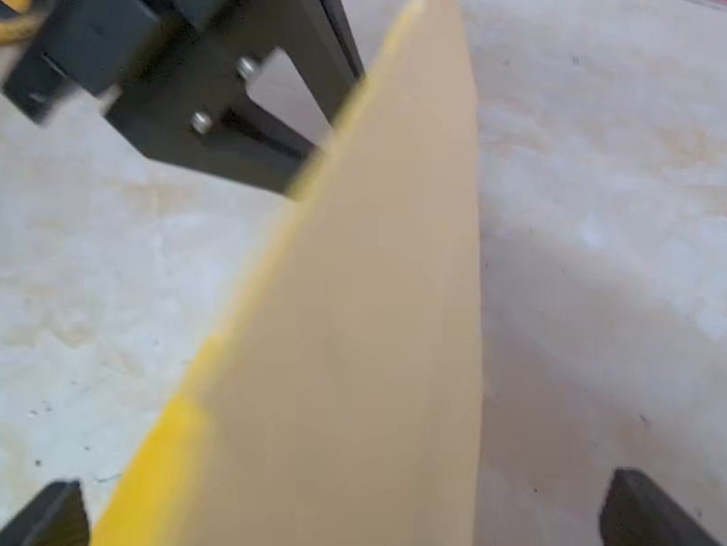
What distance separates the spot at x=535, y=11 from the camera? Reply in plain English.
The spot at x=535, y=11 sits about 46.1 cm away.
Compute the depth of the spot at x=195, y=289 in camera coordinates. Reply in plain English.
Its depth is about 30.9 cm.
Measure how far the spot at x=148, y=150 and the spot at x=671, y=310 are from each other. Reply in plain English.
Just about 24.1 cm.
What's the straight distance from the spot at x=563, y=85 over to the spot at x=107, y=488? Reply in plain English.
My estimate is 34.0 cm.
